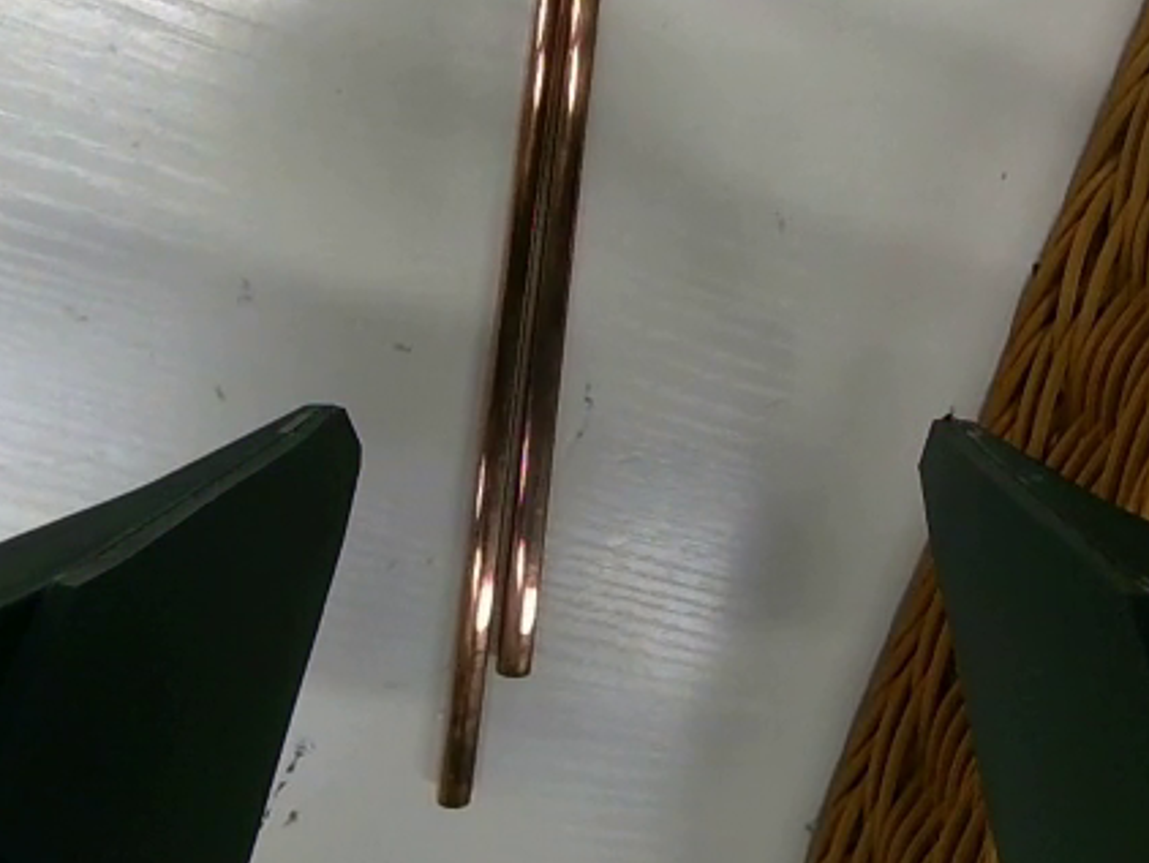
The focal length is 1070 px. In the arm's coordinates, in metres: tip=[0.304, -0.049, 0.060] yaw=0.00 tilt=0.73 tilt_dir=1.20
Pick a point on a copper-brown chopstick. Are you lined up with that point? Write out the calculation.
Copper-brown chopstick: at (543, 96)
Going straight down, the gripper lands at: (557, 357)
Gap right in the image ≈ -0.002 m
Gap up in the image ≈ 0.046 m
Image right, in the arm's axes = (cos(yaw), sin(yaw)) = (cos(0.00), sin(0.00)) = (1.000, 0.000)
Image up, in the arm's axes = (-sin(yaw), cos(yaw)) = (0.000, 1.000)
Move = gap right × image right + gap up × image up = -0.002 × (1.000, 0.000) + 0.046 × (0.000, 1.000) = (-0.002, 0.046) m
Goal = tip + move = (0.304, -0.049) + (-0.002, 0.046) = (0.302, -0.003) m
Distance to move = √((-0.002)² + 0.046²) = 0.046 m
Lined up (within 0.02 m)? 0.046 ≥ 0.02, so no
